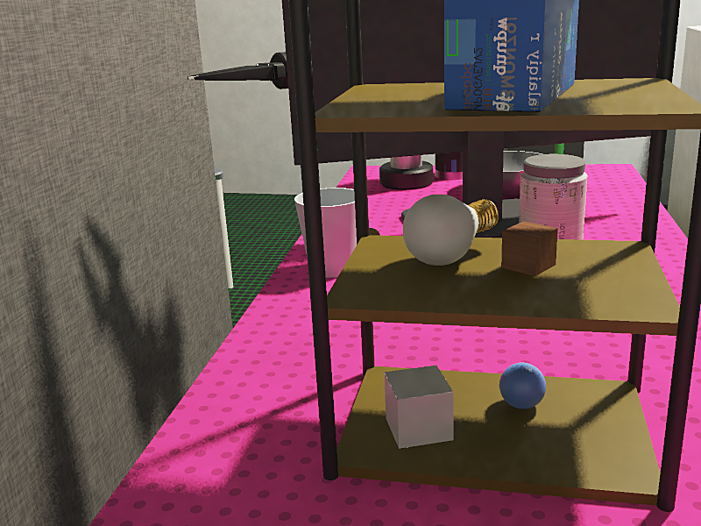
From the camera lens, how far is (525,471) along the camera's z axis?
0.568 metres

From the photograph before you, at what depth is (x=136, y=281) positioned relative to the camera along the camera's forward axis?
1.289m

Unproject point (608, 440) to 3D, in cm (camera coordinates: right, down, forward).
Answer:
(20.8, 14.3, 59.9)

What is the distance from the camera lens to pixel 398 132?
3.594ft

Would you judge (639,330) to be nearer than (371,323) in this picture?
Yes

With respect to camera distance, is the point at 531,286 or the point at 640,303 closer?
the point at 640,303

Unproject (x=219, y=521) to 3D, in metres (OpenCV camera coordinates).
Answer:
(-0.096, 0.189, 0.545)

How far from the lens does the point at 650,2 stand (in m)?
1.086

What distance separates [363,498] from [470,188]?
64.7 centimetres

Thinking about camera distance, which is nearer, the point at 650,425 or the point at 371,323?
the point at 650,425

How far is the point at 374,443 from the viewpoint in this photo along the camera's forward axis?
61.2 centimetres

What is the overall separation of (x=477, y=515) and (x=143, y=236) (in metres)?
0.928

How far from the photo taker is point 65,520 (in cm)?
108.2

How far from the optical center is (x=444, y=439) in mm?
608

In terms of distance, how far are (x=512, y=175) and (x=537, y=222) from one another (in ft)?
0.993

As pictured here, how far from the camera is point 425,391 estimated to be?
1.954ft

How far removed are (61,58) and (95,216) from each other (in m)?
0.240

